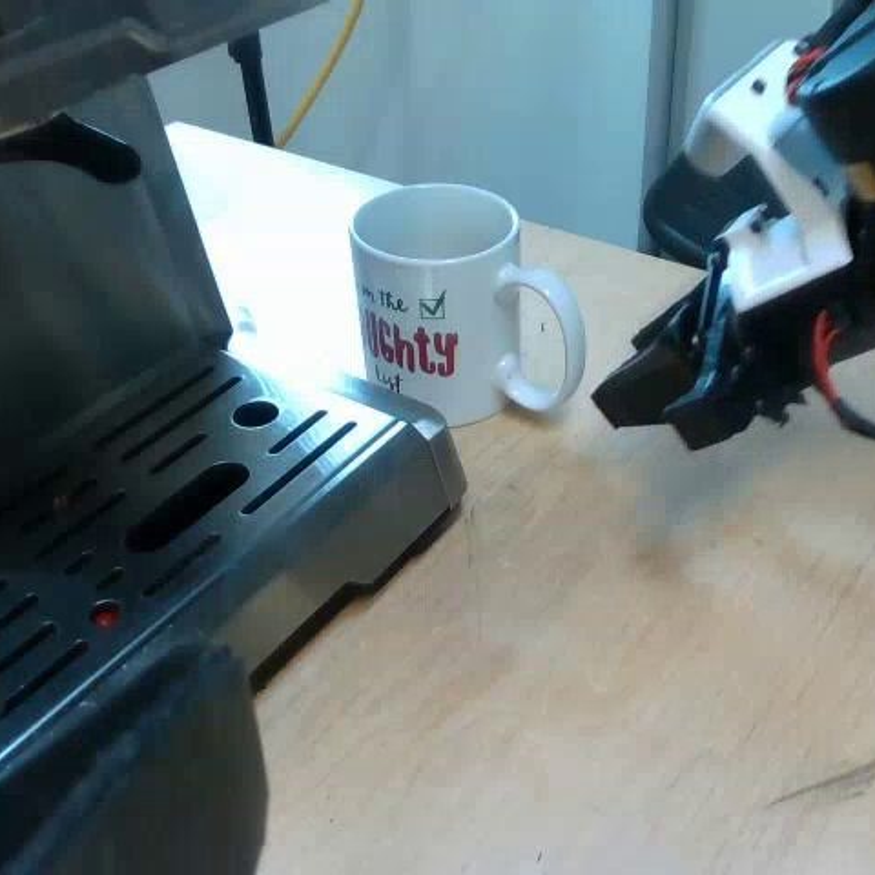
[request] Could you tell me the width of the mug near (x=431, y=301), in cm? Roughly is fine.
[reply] approximately 10cm
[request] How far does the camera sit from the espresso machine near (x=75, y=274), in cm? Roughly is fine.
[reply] approximately 43cm
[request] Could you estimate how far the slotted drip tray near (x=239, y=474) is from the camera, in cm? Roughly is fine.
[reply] approximately 44cm
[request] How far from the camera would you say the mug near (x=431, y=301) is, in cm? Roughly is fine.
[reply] approximately 50cm
